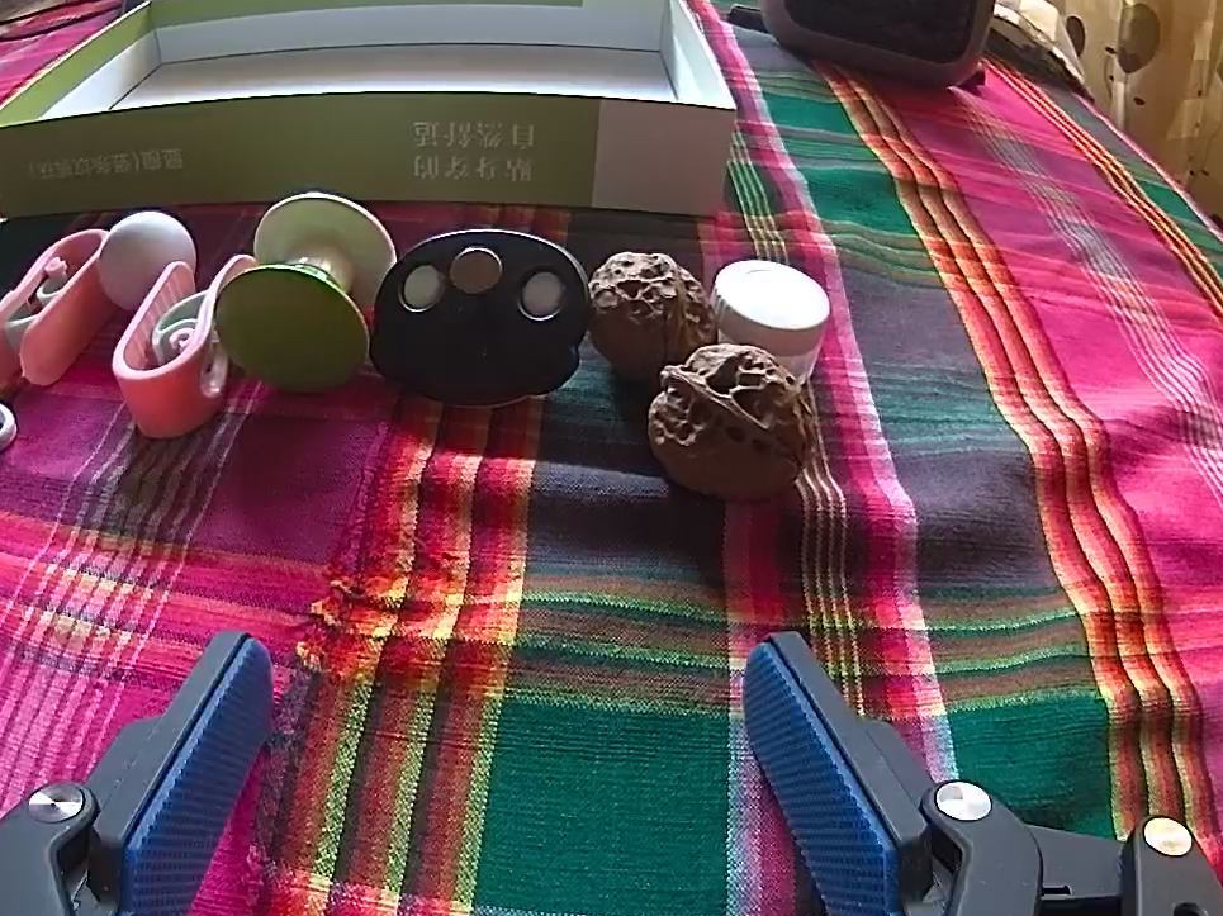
Which is the closer of the two, the walnut seen at (729, 419) or the green-and-white shallow box?

The walnut

Edge to edge, how wide is the walnut seen at (729, 419) (metres)?

0.031 m

